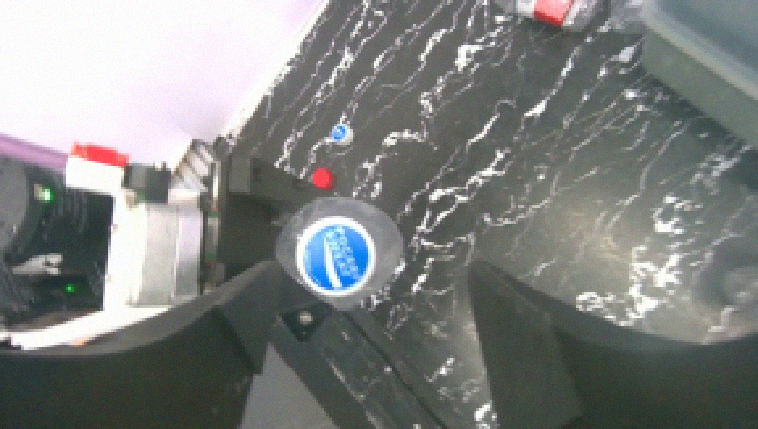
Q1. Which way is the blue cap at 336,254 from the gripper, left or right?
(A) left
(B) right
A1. A

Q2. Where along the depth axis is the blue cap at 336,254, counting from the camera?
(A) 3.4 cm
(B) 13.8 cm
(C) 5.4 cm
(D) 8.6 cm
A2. B

